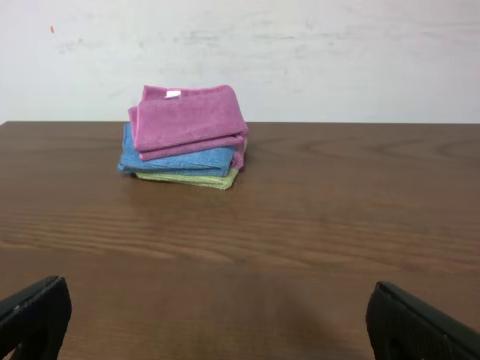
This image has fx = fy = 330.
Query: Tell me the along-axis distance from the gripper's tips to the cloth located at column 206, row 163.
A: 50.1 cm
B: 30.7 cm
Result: B
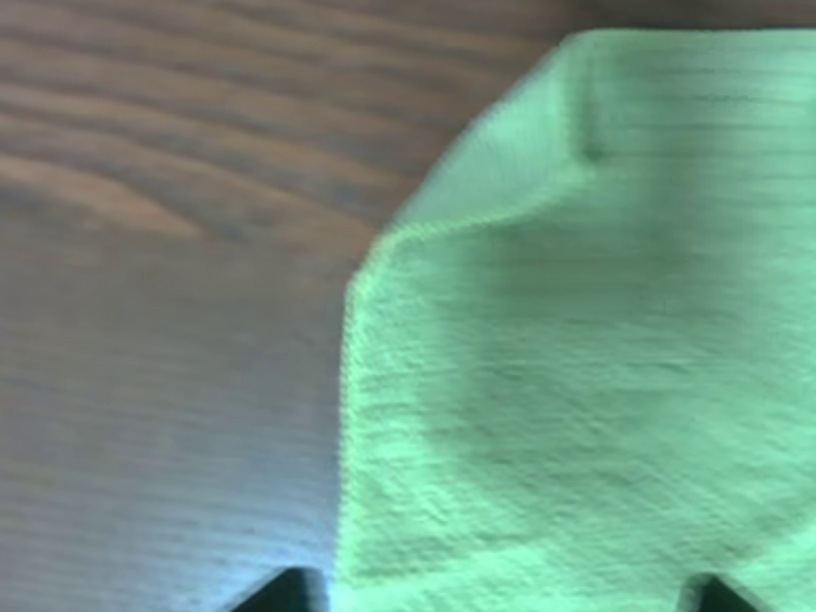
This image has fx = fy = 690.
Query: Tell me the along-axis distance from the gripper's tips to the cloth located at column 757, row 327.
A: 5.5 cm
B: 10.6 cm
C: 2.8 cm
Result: B
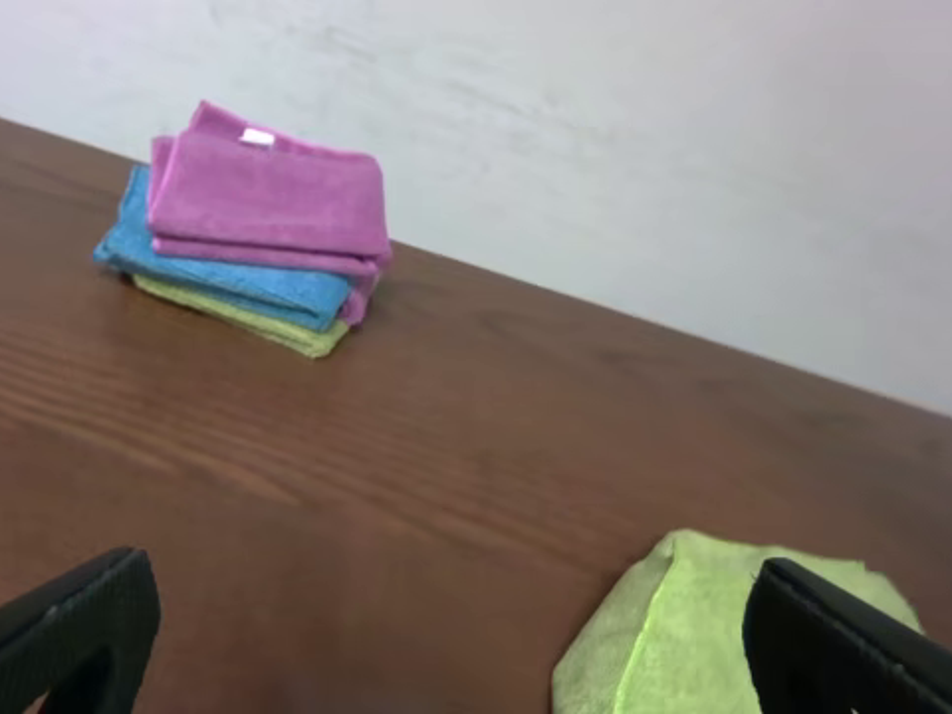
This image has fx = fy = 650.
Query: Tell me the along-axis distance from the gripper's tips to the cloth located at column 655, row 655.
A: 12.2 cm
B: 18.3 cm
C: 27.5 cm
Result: A
